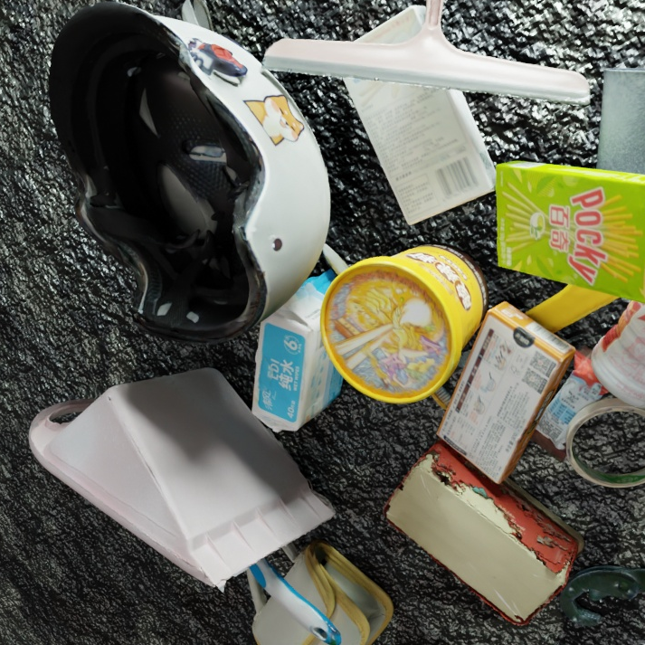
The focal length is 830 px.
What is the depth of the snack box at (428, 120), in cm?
68.1
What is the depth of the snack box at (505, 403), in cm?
71.4
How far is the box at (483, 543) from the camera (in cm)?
75.9
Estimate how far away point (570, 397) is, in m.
0.692
